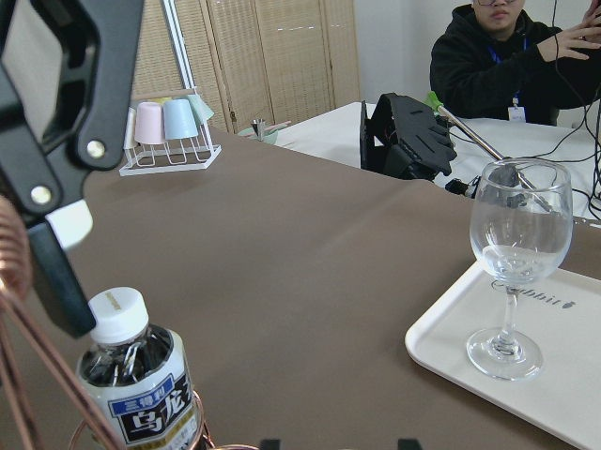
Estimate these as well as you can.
Input: I'd like the distance from the camera to the spot at pixel (352, 27).
Output: Roughly 2580mm.
Input: What depth does the camera see the spot at pixel (234, 253) at?
Output: Its depth is about 682mm.
Input: ok so the spot at pixel (330, 402) and the spot at pixel (262, 112), which one is further away from the camera in this shot
Output: The spot at pixel (262, 112) lies farther out.
Input: camera to the spot at pixel (393, 160) distance pls
Output: The spot at pixel (393, 160) sits about 889mm away.
Input: The spot at pixel (367, 131) — depth?
Output: Maybe 1014mm.
Input: Depth estimate for the spot at pixel (499, 327), please.
Output: Looks like 463mm.
Input: Tell me how far it is between the spot at pixel (352, 27) and the spot at pixel (393, 160).
Output: Somewhere around 1988mm.
Input: Give me the direct distance from the spot at pixel (234, 253) to the spot at pixel (262, 112).
Output: Best guess: 1603mm.
